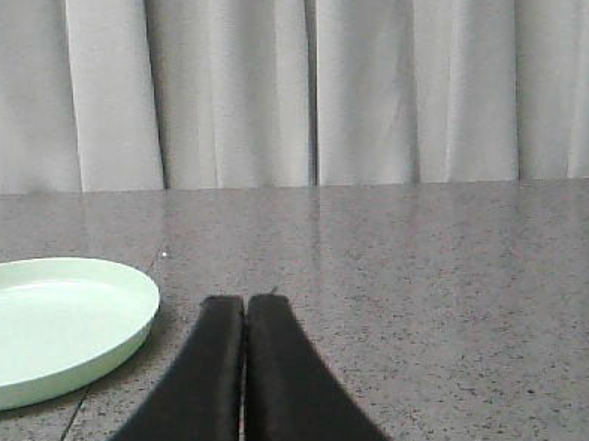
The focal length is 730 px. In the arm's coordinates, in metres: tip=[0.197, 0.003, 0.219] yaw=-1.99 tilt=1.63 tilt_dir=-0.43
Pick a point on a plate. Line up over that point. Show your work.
Plate: at (5, 332)
Going straight down, the gripper lands: below the image
Gap right in the image ≈ -0.150 m
Gap up in the image ≈ 0.299 m
Image right, in the arm's axes = (cos(yaw), sin(yaw)) = (cos(-1.99), sin(-1.99)) = (-0.407, -0.913)
Image up, in the arm's axes = (-sin(yaw), cos(yaw)) = (0.913, -0.407)
Move = gap right · image right + gap up · image up = -0.150 · (-0.407, -0.913) + 0.299 · (0.913, -0.407) = (0.334, 0.015) m
Target = tip + move = (0.197, 0.003) + (0.334, 0.015) = (0.531, 0.018) m
Length of the move = √(0.334² + 0.015²) = 0.334 m
Lined up before the move (within 0.02 m)? 0.334 ≥ 0.02, so no
